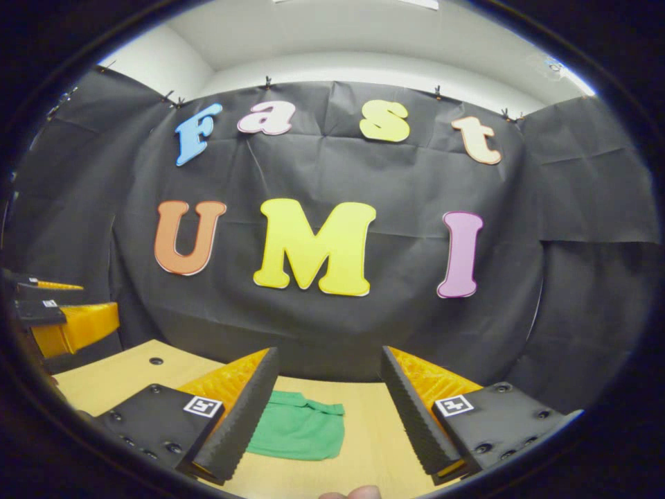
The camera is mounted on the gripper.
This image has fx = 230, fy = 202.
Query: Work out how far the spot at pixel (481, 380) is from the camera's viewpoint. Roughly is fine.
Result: 0.57 meters
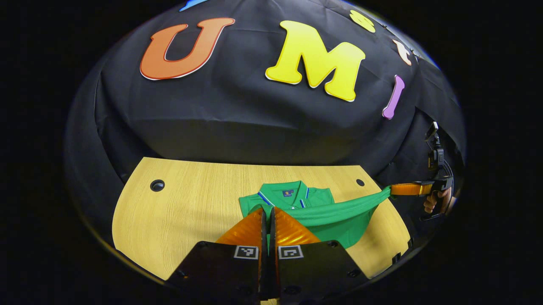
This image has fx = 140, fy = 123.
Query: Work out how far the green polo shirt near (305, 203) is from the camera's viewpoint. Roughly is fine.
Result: 0.38 meters
